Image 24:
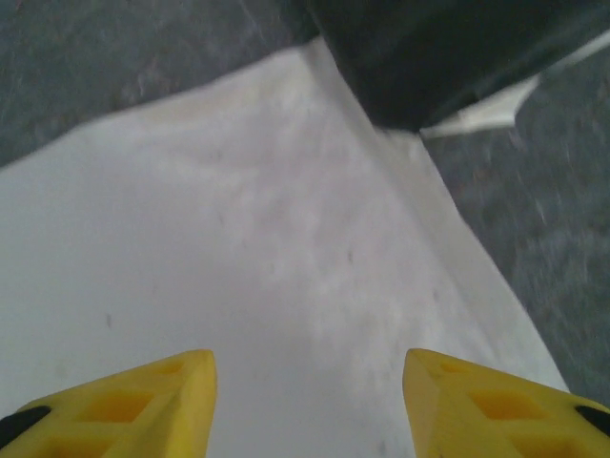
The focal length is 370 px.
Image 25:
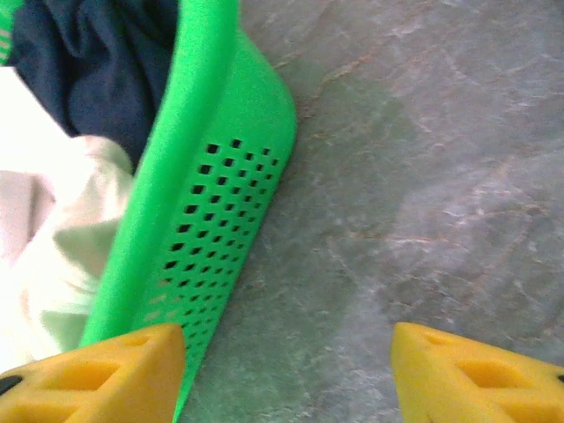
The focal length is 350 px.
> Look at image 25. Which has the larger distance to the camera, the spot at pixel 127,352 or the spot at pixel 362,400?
The spot at pixel 362,400
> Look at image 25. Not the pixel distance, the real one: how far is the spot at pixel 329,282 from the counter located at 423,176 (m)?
Around 0.064 m
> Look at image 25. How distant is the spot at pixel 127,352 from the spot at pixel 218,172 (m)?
Around 0.067 m
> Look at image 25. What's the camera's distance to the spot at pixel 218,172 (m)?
Around 0.123 m
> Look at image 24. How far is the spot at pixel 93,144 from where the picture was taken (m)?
Around 0.210 m
